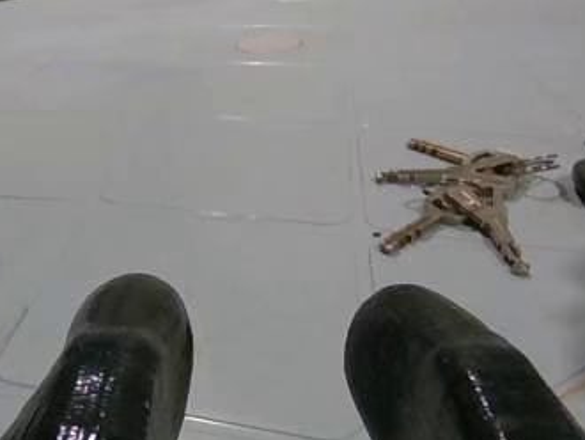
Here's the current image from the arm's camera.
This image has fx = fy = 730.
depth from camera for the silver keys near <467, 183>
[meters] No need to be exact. 0.30
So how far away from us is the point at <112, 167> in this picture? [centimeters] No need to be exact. 34
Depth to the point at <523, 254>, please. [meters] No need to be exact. 0.25
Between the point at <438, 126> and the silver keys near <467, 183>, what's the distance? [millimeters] 75
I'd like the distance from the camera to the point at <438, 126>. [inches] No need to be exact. 14
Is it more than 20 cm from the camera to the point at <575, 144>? yep
